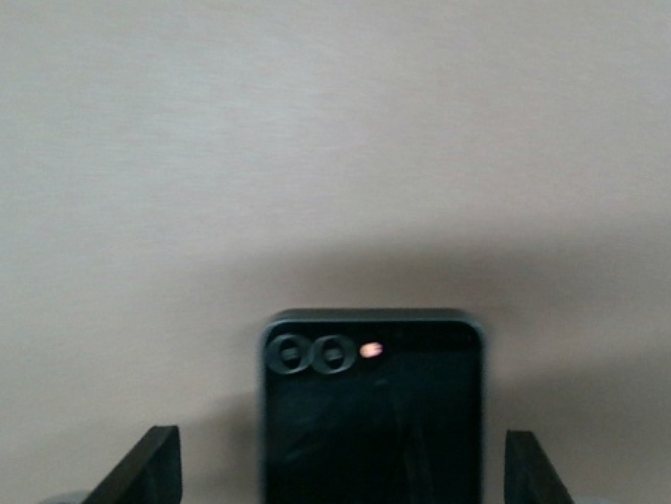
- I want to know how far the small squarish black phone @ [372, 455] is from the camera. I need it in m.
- 0.167 m
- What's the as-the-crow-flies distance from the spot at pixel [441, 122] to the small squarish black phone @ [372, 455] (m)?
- 0.107 m
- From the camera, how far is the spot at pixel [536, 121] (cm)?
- 17.5 cm
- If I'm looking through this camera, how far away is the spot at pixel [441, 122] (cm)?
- 17.7 cm
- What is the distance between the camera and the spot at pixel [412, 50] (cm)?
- 17.5 cm
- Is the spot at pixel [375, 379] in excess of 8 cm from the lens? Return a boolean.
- true
